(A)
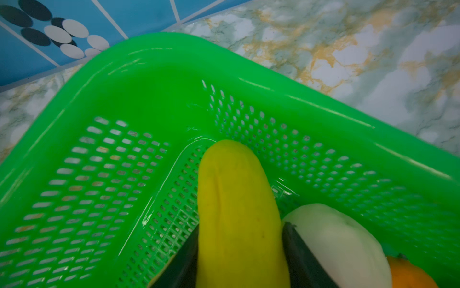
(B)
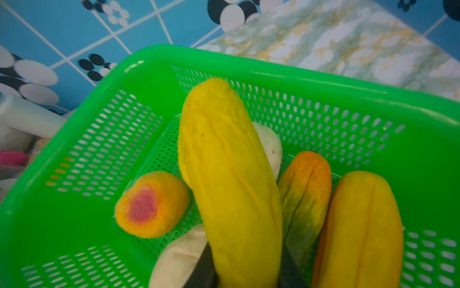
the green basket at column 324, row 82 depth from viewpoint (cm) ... 13.1
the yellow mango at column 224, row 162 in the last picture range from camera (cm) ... 6.6
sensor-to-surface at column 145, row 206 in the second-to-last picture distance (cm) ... 16.8
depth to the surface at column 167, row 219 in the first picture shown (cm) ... 16.6
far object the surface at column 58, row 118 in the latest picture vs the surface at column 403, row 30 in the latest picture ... surface at column 58, row 118 in the latest picture
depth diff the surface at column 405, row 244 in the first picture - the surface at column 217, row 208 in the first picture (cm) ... 5.1
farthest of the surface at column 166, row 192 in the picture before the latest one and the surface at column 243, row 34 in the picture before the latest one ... surface at column 243, row 34 in the picture before the latest one
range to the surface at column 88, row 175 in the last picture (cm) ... 20.6
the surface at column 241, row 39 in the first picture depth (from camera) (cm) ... 21.5
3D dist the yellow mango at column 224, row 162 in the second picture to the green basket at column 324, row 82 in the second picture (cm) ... 11.2
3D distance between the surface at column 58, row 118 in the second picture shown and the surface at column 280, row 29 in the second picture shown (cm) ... 48.6
